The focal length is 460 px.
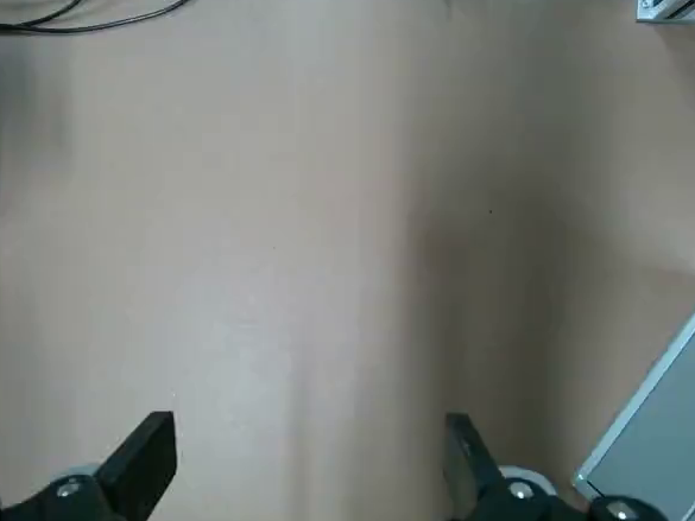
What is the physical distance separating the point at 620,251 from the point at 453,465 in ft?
2.039

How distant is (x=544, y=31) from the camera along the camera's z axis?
2.083 ft

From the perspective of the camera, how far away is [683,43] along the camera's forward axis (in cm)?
63.9

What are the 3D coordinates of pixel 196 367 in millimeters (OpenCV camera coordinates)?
(-208, 148, 626)

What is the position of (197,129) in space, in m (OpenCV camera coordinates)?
(-0.204, -0.178, 0.625)

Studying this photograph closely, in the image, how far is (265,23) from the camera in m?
0.626

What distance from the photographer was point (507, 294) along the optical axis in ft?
2.084

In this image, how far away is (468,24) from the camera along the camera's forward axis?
0.633 metres

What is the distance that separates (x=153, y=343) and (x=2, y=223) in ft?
0.870

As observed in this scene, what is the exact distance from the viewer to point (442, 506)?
634 mm

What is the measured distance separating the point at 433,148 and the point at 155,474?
1.888ft

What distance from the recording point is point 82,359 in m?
0.622

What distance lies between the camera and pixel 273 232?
628 mm

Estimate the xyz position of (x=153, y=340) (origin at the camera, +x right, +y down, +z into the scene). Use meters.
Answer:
(-0.267, 0.110, 0.624)

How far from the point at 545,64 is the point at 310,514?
0.700 metres

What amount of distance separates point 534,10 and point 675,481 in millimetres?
612

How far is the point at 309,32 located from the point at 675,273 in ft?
1.971

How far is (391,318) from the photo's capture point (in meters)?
0.632
